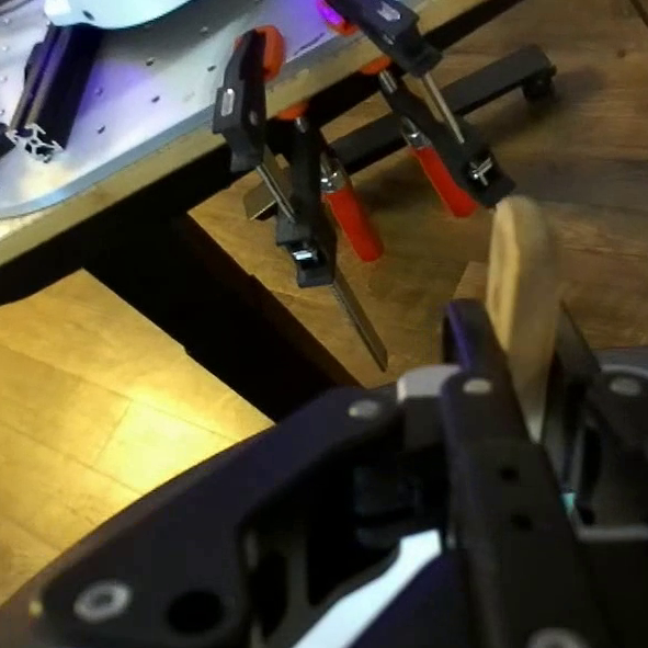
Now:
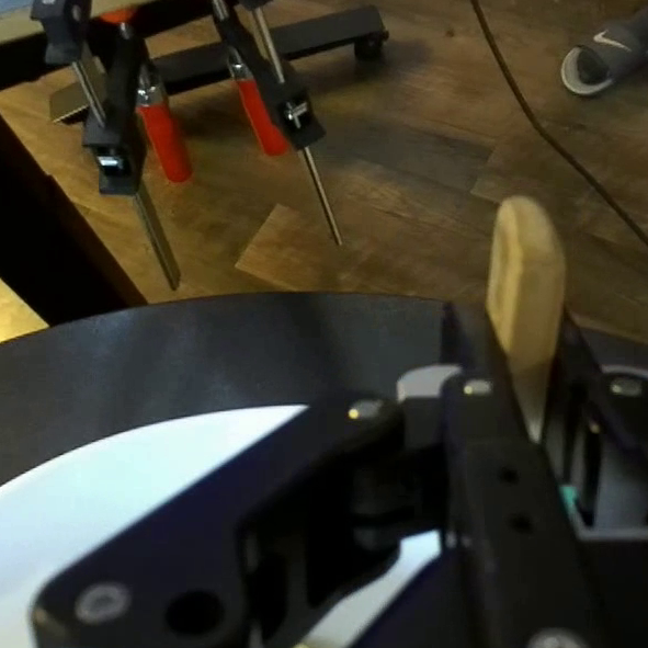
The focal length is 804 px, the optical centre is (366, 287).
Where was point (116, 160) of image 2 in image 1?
[310, 252]
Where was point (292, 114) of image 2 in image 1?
[477, 173]
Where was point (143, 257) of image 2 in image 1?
[348, 335]
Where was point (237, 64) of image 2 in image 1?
[412, 133]
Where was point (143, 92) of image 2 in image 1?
[326, 180]
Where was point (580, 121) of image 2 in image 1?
out of view
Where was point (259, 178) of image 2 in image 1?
[447, 238]
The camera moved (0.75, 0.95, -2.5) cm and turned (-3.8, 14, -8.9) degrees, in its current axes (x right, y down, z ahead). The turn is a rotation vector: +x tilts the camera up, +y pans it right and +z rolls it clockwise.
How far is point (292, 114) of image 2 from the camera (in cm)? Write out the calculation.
Match in image 1: (477, 173)
Lens distortion: small
With the camera's turn undone = (477, 173) rotated by (3.8, -14, 8.9) degrees = (301, 122)
Shift in x = 301 - 292 = 9 px, too small to triangulate
Estimated depth ≈ 47.5 cm
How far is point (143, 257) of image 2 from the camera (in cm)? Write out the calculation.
Match in image 1: (348, 335)
Lens distortion: small
With the camera's turn undone = (348, 335) rotated by (3.8, -14, 8.9) degrees = (144, 263)
Shift in y = 263 - 257 = 6 px, too small to triangulate
Estimated depth ≈ 147.5 cm
